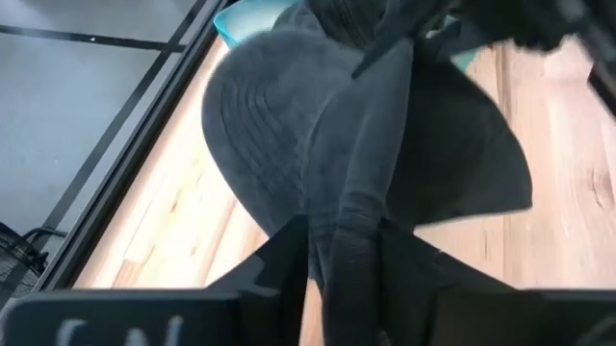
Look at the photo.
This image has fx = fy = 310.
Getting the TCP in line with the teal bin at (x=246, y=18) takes 3.7 inches left and 4.4 inches up.
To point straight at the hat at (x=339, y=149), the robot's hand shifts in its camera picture up.
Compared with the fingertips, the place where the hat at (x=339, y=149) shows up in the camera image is higher.
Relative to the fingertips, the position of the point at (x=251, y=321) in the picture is lower.
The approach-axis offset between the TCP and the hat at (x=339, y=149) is 0.9 inches.
